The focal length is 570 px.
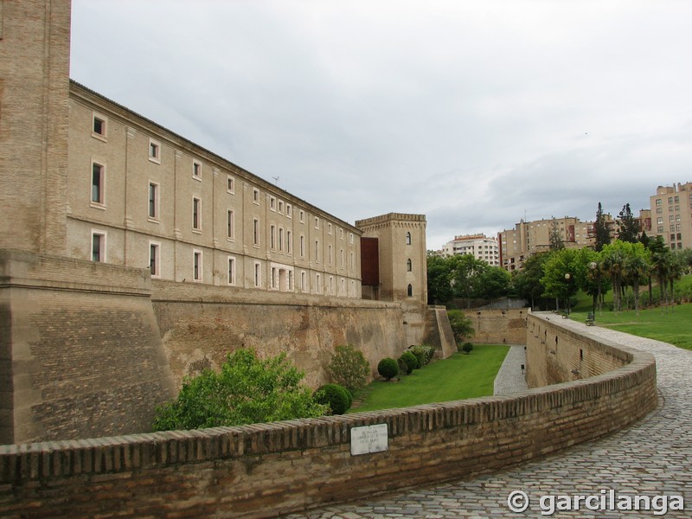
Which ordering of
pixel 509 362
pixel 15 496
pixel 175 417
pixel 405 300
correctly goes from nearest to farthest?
pixel 15 496
pixel 175 417
pixel 509 362
pixel 405 300

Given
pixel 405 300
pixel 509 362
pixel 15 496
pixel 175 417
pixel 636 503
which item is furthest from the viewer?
pixel 405 300

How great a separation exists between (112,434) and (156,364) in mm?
2998

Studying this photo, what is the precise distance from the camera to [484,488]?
5.93 m

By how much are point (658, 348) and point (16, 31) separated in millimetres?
23225

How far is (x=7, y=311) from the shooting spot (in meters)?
12.1

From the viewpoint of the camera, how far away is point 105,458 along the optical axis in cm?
481

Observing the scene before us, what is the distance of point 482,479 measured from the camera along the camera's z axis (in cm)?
624

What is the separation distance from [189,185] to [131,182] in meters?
4.98

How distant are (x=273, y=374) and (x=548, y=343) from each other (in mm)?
12895

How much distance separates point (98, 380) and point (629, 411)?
11486 millimetres

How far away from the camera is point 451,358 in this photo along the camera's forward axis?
55.0m

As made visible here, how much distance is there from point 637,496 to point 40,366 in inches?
455

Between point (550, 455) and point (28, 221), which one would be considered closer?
point (550, 455)

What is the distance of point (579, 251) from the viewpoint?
7212 centimetres

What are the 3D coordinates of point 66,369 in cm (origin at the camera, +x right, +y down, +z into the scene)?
(-632, 249, 1291)

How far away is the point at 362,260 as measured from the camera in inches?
2345

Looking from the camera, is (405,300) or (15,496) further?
(405,300)

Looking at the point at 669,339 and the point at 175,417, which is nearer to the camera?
the point at 175,417

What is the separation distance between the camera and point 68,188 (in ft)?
67.6

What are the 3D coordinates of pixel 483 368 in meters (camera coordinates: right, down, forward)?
(10.75, 8.52, 44.50)

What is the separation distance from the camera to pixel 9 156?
15961 mm

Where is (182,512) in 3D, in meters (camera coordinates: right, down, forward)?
(-1.42, 2.21, 4.99)
